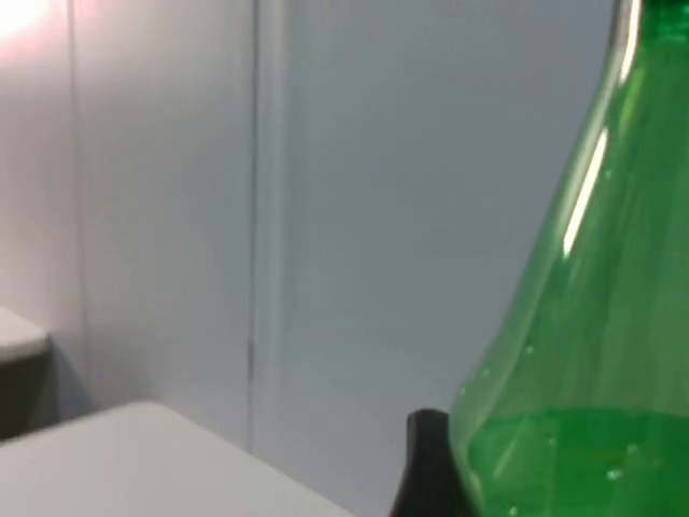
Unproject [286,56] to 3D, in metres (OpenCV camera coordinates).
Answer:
(-0.059, -0.231, 0.690)

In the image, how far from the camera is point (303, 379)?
0.73m

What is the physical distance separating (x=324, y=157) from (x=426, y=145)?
4.95 inches

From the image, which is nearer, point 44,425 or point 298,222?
point 298,222

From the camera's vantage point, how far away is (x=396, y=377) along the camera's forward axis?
639 millimetres

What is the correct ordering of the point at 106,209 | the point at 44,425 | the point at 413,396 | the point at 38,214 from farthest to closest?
1. the point at 44,425
2. the point at 38,214
3. the point at 106,209
4. the point at 413,396

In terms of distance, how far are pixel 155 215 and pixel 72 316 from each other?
0.31 m

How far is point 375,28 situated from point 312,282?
26.3 centimetres

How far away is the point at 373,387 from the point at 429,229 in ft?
0.57

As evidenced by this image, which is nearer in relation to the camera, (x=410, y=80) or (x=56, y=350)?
(x=410, y=80)

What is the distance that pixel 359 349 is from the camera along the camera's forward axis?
672 millimetres

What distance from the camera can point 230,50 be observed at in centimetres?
74.4

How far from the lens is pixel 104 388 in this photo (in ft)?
3.41

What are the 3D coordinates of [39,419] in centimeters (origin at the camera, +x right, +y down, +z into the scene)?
(-56.0, 26.2, 122.1)

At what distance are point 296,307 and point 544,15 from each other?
382mm

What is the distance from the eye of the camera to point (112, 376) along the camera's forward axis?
101.8cm

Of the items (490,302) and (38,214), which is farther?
(38,214)

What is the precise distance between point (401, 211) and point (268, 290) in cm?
21.1

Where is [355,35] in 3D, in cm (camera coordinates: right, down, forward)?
(1.2, -23.1, 62.9)

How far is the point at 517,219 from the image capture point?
0.54m

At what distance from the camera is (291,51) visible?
686 millimetres

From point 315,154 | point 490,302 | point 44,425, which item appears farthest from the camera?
point 44,425

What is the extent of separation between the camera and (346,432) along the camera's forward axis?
0.70m
